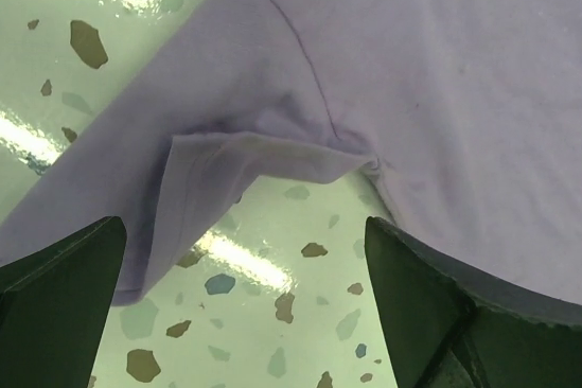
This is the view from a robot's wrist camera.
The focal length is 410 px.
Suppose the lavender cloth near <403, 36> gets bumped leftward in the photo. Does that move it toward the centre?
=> yes
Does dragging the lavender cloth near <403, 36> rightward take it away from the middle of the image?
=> yes
